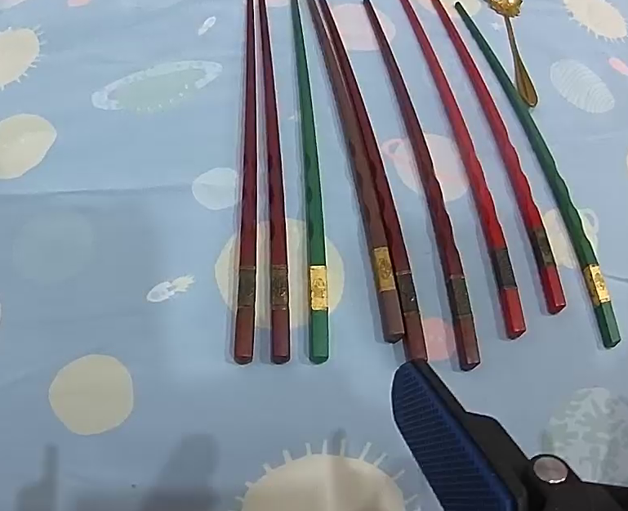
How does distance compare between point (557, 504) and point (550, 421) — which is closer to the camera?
point (557, 504)

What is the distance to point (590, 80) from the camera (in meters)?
0.290

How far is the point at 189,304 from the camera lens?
204mm

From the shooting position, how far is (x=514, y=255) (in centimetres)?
22.6

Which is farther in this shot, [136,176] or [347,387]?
[136,176]

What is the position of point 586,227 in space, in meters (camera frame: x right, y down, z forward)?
(0.146, -0.011, 0.236)

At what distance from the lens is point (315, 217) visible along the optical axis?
0.224m

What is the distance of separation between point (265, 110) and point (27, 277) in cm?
14.7

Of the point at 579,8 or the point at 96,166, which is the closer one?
the point at 96,166

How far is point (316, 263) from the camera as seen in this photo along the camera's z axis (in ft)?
0.700

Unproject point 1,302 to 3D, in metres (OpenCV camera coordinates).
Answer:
(-0.140, 0.024, 0.195)

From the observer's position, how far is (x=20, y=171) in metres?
0.229

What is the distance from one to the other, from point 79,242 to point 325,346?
4.75 inches

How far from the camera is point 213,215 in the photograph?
0.225 m

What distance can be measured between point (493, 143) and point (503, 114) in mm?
26

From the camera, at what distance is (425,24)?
0.301 meters

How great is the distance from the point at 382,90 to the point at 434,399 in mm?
208

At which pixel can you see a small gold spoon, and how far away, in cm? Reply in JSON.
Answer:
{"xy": [512, 40], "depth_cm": 30.2}

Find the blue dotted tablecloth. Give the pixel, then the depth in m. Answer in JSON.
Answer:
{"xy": [100, 195], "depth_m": 0.226}
